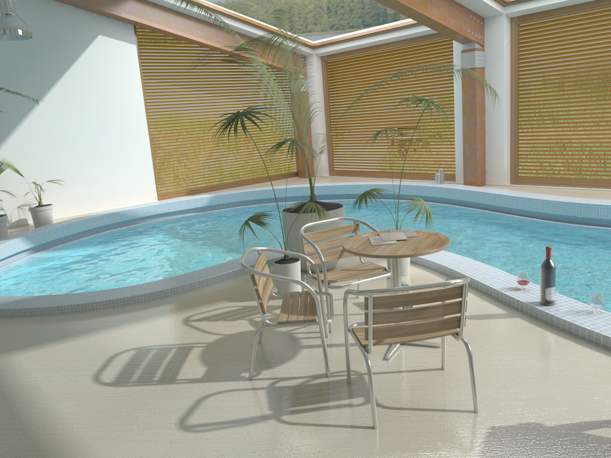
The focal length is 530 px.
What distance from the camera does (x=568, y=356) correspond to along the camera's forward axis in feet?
10.7

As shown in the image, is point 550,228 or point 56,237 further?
point 56,237

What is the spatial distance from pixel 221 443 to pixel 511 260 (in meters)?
4.55

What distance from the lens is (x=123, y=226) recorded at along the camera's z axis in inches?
408

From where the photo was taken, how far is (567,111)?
30.5ft

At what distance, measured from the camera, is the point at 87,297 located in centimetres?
494

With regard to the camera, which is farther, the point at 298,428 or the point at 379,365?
the point at 379,365

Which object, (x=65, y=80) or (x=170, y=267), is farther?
(x=65, y=80)

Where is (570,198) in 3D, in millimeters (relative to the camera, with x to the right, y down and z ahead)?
(3922, -455, 7843)

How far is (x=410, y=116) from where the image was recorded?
11823mm

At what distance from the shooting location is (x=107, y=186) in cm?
1077

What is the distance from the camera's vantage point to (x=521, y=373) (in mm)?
3106

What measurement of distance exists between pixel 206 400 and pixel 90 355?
1.24m

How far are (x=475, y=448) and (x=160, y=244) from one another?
271 inches

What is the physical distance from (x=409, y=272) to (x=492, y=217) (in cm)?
402

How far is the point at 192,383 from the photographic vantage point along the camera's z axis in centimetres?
331

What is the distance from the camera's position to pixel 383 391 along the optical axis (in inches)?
119

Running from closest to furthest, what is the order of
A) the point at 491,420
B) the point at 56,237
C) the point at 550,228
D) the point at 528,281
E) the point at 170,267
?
the point at 491,420 → the point at 528,281 → the point at 170,267 → the point at 550,228 → the point at 56,237

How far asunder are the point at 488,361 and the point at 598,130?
7.32 meters

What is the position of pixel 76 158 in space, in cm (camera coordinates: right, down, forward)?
(-447, -138, 1033)

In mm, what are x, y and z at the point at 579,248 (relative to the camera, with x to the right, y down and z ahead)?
(3339, 236, 6444)

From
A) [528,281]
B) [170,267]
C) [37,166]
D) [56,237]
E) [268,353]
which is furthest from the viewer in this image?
[37,166]

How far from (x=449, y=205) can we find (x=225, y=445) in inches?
314
